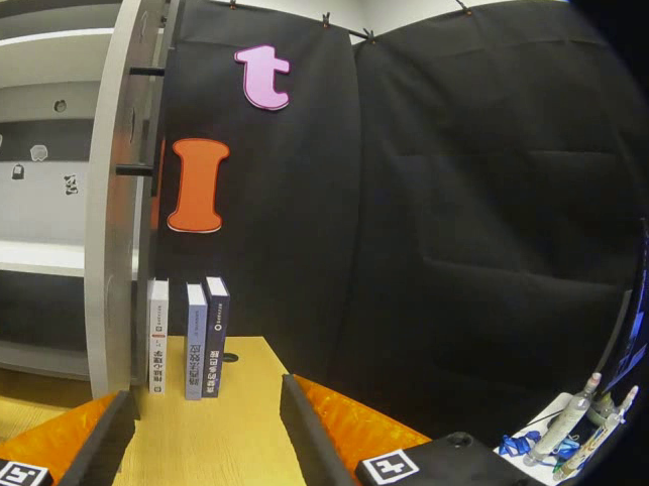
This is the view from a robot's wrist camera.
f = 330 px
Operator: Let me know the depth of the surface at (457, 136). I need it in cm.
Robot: around 91.5 centimetres
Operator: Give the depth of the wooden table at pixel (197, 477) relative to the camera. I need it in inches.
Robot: around 14.3 inches
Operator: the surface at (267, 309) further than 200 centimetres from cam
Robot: no
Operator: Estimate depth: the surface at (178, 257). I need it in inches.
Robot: around 34.4 inches
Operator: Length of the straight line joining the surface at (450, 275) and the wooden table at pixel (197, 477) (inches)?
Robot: around 33.9 inches
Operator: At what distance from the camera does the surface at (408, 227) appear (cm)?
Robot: around 103.5 centimetres
